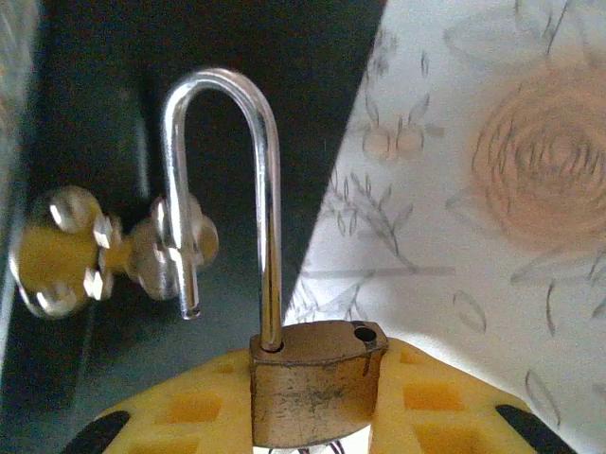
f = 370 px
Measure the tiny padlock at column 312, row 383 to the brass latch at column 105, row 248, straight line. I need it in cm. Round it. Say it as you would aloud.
five centimetres
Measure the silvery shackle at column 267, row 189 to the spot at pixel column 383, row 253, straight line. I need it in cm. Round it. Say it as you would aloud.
five centimetres
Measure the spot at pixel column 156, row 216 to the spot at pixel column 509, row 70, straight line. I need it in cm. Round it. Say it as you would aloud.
nine centimetres
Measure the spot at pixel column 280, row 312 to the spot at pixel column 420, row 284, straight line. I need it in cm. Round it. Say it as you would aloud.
four centimetres
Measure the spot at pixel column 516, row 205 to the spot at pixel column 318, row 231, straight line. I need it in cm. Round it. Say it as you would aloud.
six centimetres
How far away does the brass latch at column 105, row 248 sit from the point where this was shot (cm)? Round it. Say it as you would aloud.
seven centimetres
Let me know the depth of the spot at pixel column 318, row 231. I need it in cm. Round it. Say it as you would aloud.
thirteen centimetres
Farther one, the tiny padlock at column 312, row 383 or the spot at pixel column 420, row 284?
the spot at pixel column 420, row 284
